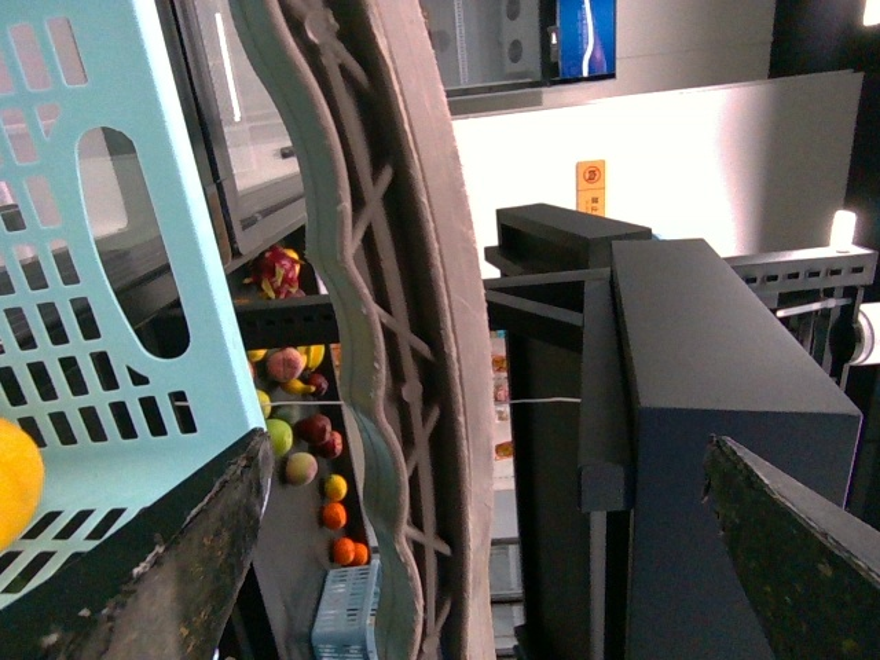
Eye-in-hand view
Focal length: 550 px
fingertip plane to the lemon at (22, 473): 10.4 cm
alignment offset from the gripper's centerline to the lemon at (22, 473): 19.7 cm to the left, 10.8 cm down
